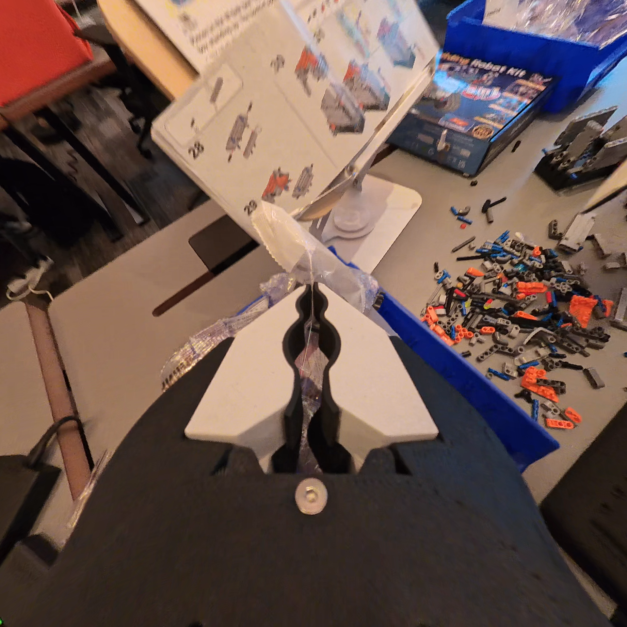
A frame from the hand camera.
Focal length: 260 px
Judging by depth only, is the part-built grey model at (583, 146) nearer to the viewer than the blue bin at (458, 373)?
Nope

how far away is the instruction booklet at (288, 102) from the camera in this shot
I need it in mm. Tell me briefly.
Somewhere near 224 millimeters.

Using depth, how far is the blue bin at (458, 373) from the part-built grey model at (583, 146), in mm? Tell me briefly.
Estimated: 424 millimeters.

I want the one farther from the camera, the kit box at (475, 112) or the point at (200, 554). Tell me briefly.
The kit box at (475, 112).

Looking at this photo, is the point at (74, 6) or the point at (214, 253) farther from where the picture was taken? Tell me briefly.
The point at (74, 6) is deeper.

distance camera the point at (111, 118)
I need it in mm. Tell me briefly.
Roughly 2274 millimeters from the viewpoint.

